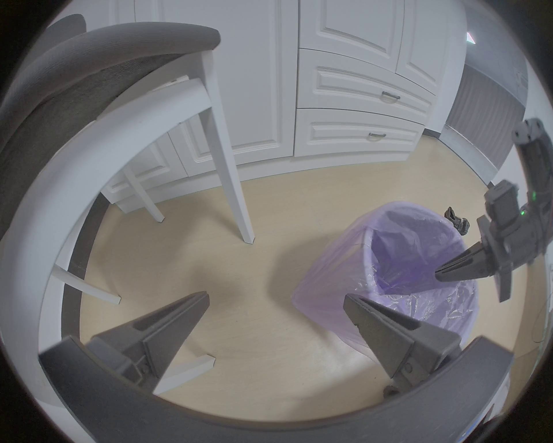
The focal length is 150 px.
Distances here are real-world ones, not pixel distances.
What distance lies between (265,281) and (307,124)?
509 mm

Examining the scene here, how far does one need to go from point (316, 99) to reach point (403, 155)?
27.72 inches

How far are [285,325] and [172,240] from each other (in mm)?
431

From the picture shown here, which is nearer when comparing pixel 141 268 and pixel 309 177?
pixel 141 268

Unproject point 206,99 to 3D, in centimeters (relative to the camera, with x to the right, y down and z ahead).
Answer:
(-8.0, -14.2, 13.4)

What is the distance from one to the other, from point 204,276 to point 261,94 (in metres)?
0.533

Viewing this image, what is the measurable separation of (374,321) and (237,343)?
34.4 centimetres

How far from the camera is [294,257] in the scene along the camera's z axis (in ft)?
1.316

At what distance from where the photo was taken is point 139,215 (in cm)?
50.4

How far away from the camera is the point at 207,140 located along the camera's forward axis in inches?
7.24

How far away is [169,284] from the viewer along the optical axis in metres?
0.351

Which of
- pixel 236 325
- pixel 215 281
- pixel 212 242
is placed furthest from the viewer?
pixel 212 242

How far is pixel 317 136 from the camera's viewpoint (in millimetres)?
496

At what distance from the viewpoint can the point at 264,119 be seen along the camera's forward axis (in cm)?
40.7

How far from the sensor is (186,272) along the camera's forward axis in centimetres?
37.4

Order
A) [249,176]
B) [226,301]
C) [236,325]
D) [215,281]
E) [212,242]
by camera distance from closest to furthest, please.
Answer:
[236,325] < [226,301] < [215,281] < [212,242] < [249,176]

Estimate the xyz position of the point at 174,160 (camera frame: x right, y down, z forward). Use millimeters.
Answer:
(-342, -207, 420)

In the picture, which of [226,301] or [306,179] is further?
[306,179]

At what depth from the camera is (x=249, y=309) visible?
32.3cm

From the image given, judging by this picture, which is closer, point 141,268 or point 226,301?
point 226,301

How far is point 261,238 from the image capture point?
0.439 m

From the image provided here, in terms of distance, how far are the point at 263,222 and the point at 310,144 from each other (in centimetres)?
34.1

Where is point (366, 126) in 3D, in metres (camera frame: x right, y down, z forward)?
(0.370, -0.392, 0.489)
